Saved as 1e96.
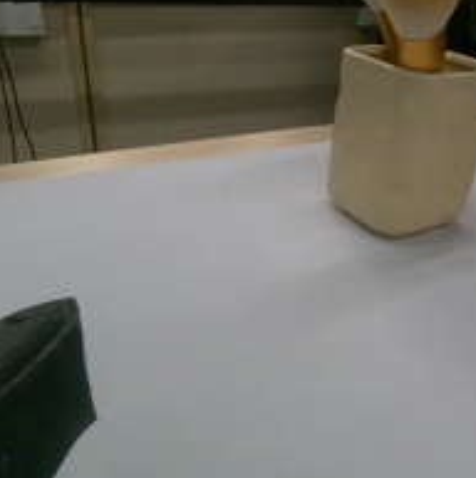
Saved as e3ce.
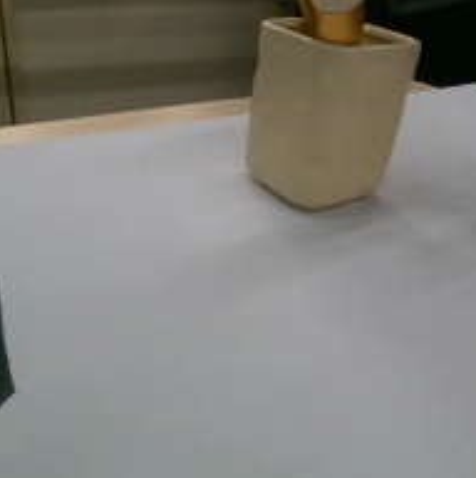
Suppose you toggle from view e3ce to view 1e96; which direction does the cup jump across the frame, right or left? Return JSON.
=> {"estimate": "right"}
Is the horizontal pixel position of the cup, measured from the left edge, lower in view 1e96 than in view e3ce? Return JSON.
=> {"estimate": "no"}
